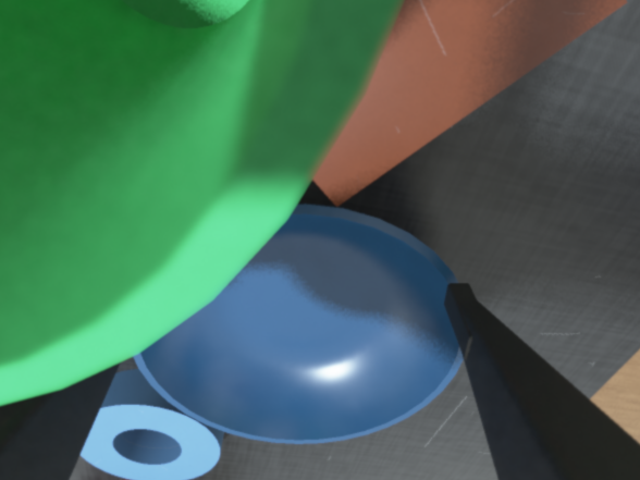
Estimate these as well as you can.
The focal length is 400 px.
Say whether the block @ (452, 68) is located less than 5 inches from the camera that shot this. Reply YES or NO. YES.
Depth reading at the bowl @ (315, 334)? 6.6 inches.
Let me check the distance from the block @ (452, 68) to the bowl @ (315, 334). 4.7 inches.
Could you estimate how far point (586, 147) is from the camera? 5.1 inches.
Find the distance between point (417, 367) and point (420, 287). 1.5 inches.
